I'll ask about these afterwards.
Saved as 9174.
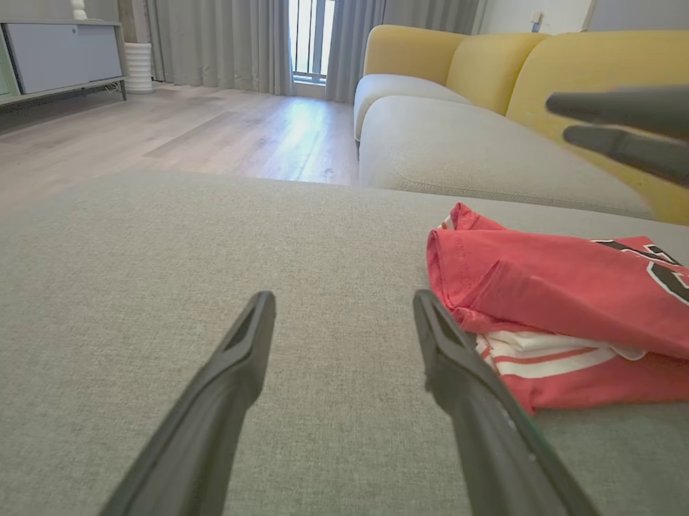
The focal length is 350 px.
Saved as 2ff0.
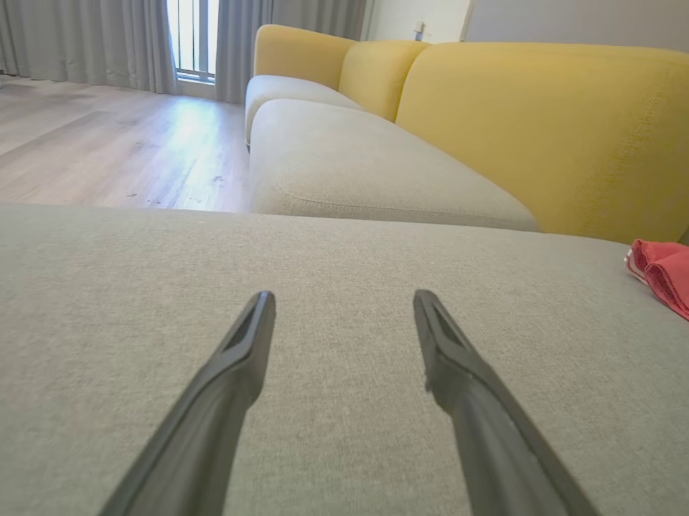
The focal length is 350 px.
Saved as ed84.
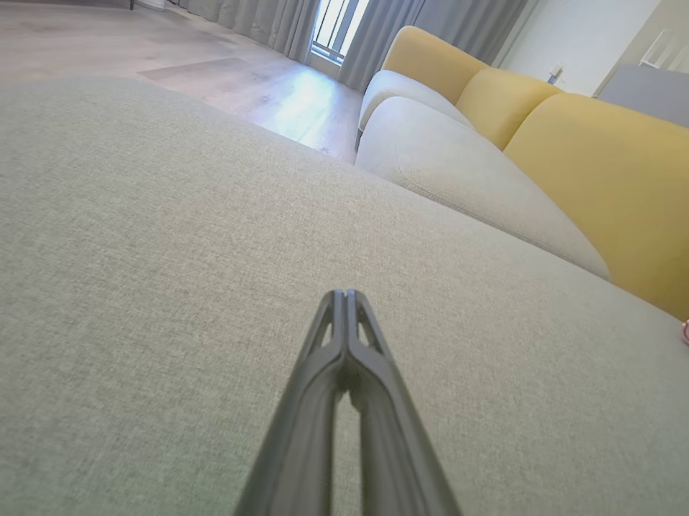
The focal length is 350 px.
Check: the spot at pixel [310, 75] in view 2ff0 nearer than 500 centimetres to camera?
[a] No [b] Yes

b

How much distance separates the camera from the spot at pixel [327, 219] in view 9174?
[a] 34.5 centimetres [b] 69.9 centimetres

a

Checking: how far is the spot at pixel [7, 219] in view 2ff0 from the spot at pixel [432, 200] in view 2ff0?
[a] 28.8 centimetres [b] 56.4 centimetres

b

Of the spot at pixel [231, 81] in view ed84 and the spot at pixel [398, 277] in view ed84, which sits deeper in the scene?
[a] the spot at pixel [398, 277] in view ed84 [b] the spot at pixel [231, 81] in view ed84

b

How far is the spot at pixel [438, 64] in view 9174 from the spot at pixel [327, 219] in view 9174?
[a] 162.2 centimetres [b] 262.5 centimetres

b

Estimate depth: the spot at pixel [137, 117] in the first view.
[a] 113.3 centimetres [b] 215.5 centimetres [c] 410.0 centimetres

b

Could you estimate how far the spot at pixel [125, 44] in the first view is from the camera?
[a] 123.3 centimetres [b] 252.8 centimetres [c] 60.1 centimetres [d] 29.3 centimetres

b

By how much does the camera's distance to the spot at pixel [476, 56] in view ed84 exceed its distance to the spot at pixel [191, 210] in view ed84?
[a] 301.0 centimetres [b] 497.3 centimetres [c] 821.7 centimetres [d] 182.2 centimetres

a

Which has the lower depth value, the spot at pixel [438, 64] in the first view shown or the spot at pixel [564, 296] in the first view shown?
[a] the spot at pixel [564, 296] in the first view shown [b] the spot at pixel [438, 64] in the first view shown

a

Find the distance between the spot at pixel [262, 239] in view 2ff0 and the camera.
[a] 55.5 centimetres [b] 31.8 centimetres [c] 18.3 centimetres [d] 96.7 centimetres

b

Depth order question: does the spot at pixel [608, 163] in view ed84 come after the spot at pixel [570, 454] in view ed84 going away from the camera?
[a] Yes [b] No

a

